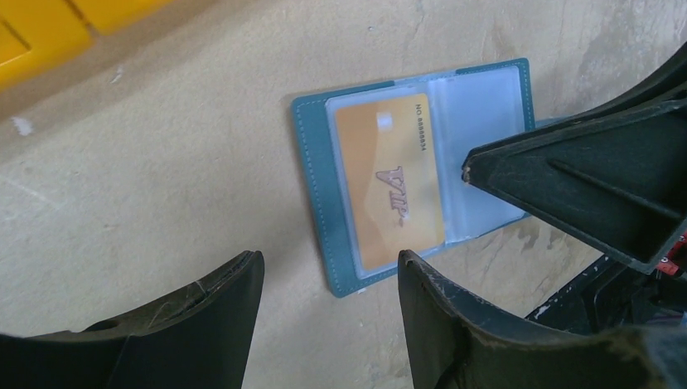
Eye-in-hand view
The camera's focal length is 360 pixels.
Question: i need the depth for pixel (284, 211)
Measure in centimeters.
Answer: 17.5 cm from the camera.

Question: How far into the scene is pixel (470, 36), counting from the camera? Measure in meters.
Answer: Maybe 0.208 m.

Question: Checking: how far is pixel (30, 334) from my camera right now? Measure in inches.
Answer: Maybe 5.5 in.

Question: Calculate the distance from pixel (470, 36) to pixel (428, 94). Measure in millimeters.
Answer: I get 48 mm.

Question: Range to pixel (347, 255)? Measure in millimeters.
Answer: Depth: 191 mm.

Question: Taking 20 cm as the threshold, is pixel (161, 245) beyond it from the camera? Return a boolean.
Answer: False

